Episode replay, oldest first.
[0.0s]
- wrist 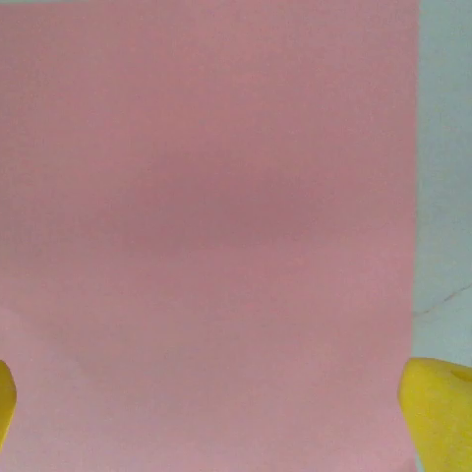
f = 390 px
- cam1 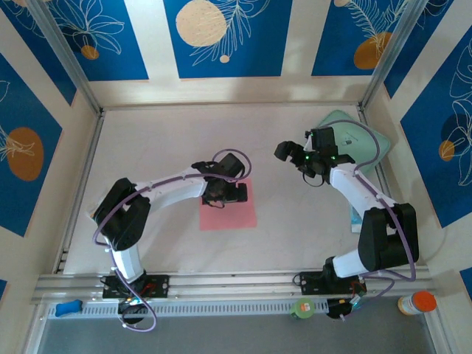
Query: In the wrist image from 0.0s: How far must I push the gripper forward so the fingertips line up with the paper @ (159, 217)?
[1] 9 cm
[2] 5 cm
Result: [2]
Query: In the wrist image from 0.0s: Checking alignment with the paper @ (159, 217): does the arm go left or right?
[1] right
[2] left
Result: [2]
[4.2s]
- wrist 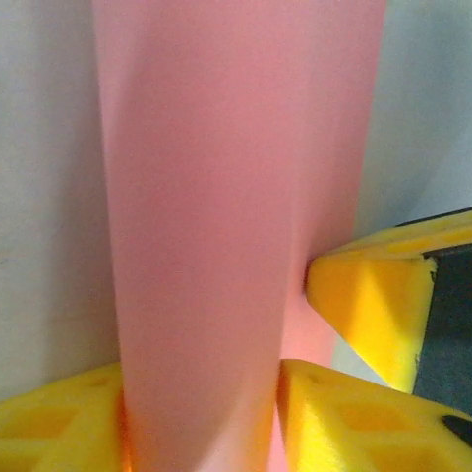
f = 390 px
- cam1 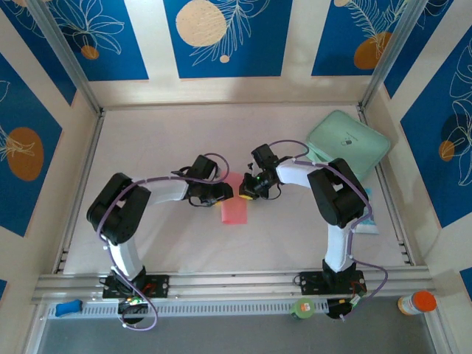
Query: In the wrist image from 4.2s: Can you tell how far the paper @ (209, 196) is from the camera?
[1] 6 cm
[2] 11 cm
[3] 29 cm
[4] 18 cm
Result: [1]
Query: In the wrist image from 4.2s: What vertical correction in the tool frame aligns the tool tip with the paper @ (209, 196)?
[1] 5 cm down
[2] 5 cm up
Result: [2]
